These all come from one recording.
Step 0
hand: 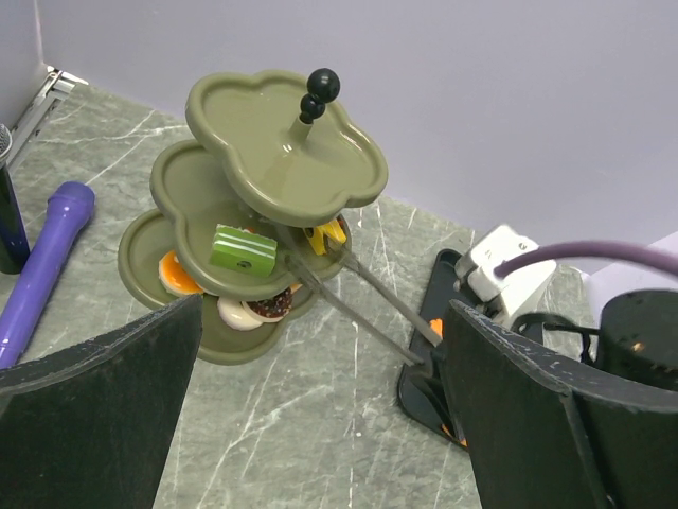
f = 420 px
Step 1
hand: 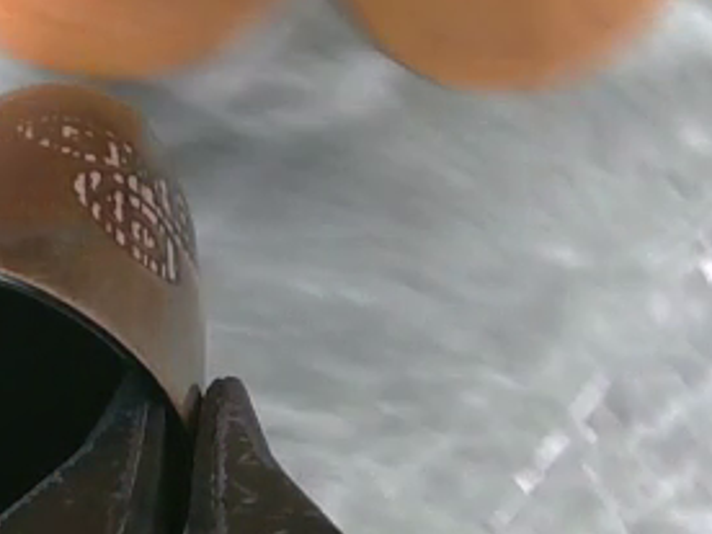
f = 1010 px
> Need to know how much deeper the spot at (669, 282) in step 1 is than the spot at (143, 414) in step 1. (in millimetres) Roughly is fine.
179 millimetres
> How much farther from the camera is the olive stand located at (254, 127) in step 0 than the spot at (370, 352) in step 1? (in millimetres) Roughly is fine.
109 millimetres
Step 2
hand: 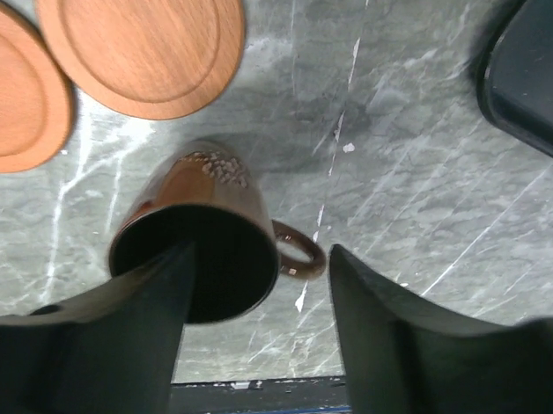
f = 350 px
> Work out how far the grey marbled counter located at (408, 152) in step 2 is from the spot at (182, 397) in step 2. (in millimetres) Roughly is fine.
315 millimetres
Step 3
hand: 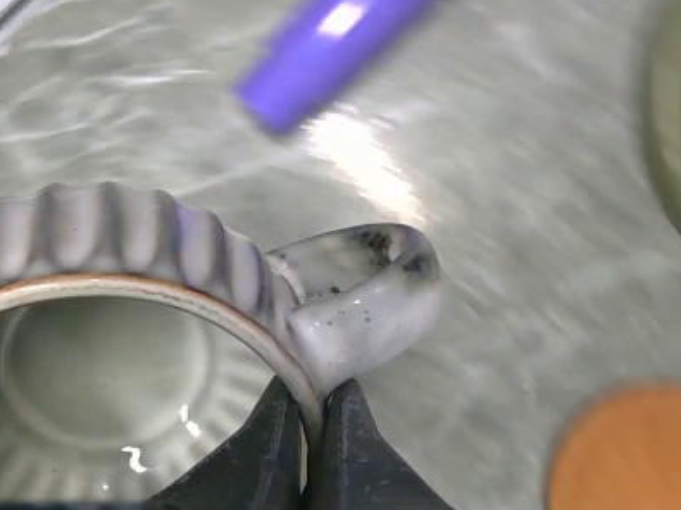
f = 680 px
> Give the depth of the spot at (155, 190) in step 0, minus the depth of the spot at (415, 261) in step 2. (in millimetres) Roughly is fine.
163 millimetres
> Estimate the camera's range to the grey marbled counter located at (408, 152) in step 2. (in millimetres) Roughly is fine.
218 millimetres
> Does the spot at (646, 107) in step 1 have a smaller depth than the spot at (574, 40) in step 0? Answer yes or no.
Yes
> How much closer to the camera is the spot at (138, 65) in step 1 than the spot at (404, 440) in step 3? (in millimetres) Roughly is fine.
55 millimetres
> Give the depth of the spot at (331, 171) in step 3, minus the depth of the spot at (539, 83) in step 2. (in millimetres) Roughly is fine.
76 millimetres
